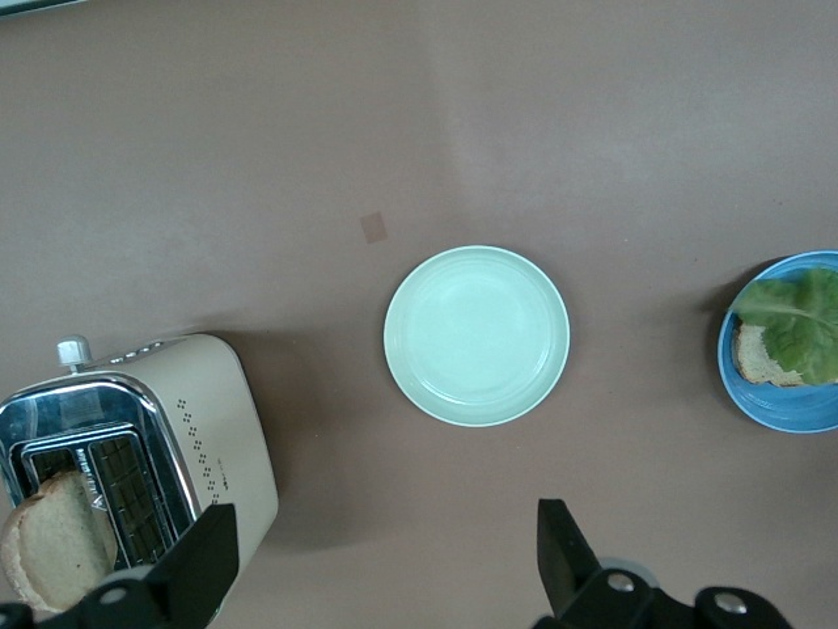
Input: Which is closer to the hand's fingertips, the bread slice at pixel column 59, row 543 or the toaster?
Output: The toaster
Input: What left/right and up/down correction puts the mint-green plate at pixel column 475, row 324 dead ahead of the jaws? Round it.
Output: Right 7 centimetres; up 2 centimetres
Input: Tool tip moves 70 centimetres along its heading. Still short of the mint-green plate afterwards? Reply YES or NO.
Output: NO
